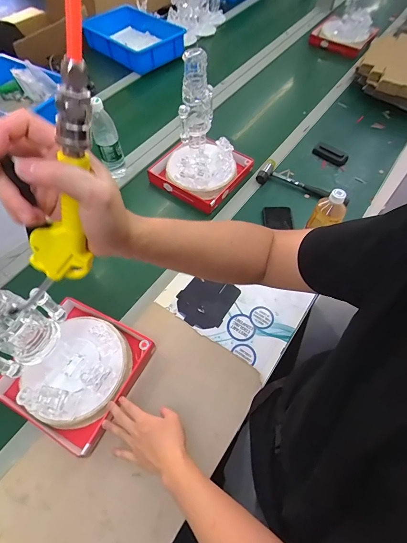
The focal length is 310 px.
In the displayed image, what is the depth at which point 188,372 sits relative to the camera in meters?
0.644

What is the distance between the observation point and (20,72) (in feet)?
3.299

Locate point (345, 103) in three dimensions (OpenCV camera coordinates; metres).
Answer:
(0.501, -0.594, 1.092)

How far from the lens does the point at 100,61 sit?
1.496m

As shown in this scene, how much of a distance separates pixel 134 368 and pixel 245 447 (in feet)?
0.856

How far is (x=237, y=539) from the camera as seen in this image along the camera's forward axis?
1.146 feet

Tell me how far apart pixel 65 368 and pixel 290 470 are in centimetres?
43.3

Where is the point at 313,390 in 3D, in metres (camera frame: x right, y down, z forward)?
(0.143, 0.156, 0.404)

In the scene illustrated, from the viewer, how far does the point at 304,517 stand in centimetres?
35.8

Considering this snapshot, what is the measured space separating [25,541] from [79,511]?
8.9cm

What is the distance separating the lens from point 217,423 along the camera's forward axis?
613 mm

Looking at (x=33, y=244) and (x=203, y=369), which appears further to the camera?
(x=203, y=369)

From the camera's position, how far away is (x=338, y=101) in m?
1.087

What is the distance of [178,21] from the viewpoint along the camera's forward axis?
1386 mm

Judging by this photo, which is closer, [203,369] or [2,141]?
[2,141]

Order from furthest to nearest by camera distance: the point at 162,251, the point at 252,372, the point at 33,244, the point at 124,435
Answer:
the point at 252,372 → the point at 124,435 → the point at 162,251 → the point at 33,244

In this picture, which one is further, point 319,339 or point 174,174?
point 174,174

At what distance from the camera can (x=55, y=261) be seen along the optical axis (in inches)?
11.35

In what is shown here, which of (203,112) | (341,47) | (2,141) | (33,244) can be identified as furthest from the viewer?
(341,47)

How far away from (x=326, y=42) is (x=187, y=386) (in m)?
1.551

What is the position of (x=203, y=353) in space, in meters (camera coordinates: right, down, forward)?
(0.001, 0.177, 0.663)

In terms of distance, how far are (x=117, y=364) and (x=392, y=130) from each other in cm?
113.8

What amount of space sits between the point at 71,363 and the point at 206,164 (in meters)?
0.596
